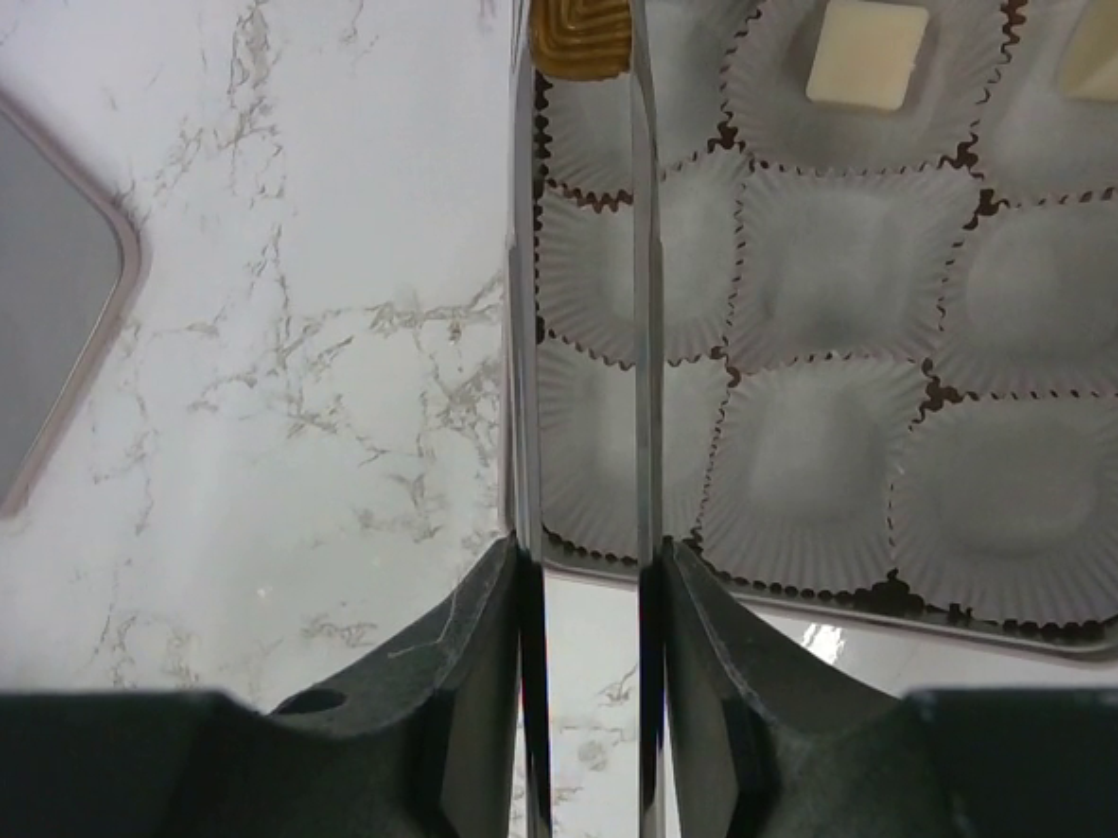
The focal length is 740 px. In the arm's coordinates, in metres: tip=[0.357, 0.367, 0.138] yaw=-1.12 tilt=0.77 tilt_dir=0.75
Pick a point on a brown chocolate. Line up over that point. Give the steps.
Brown chocolate: at (581, 34)
Where the gripper would land: (671, 484)
Gap right in the image: about 0.001 m
Gap up in the image: about 0.096 m
Image right, in the arm's axes = (cos(yaw), sin(yaw)) = (cos(-1.12), sin(-1.12)) = (0.436, -0.900)
Image up, in the arm's axes = (-sin(yaw), cos(yaw)) = (0.900, 0.436)
Move = gap right * image right + gap up * image up = 0.001 * (0.436, -0.900) + 0.096 * (0.900, 0.436) = (0.087, 0.041) m
Target = tip + move = (0.357, 0.367) + (0.087, 0.041) = (0.444, 0.408) m
Distance to move = sqrt(0.087^2 + 0.041^2) = 0.096 m
Already lined up (within 0.02 m)? 0.096 >= 0.02, so no
